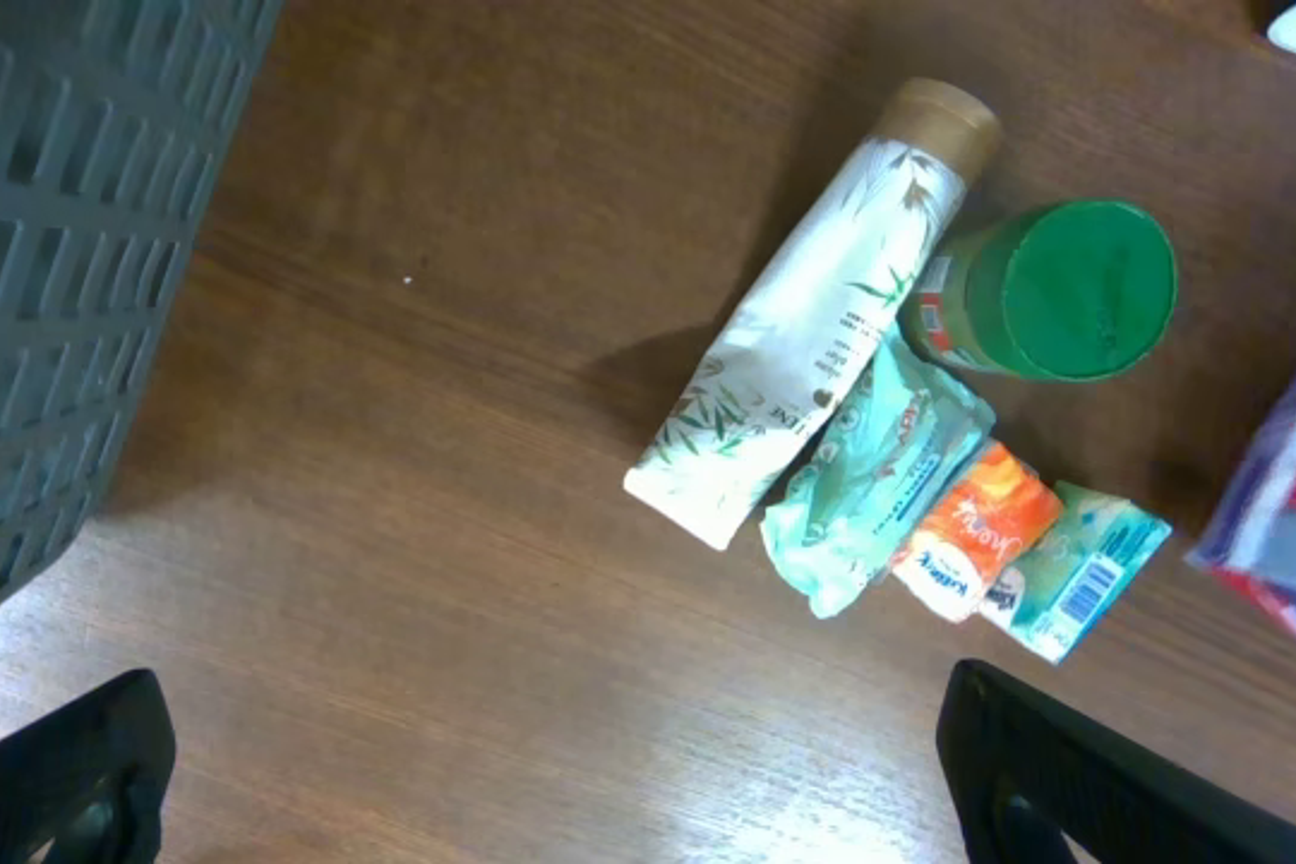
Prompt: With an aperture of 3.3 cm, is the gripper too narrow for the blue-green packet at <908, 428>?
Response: Yes

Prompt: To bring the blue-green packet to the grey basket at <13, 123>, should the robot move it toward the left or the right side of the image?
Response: left

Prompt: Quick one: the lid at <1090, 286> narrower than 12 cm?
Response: Yes

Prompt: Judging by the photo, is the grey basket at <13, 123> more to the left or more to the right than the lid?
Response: left

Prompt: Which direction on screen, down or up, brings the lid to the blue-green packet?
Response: down

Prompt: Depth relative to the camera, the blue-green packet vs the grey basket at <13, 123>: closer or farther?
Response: farther

